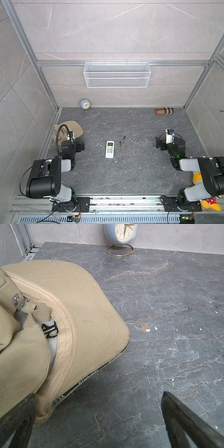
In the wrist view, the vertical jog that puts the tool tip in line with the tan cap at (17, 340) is 1.5 cm up.
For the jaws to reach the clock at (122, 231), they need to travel 5.9 cm to the right, 15.1 cm up and 30.6 cm forward.
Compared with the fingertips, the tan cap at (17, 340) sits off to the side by 9.1 cm to the left.
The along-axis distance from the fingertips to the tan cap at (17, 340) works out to 6.2 cm.
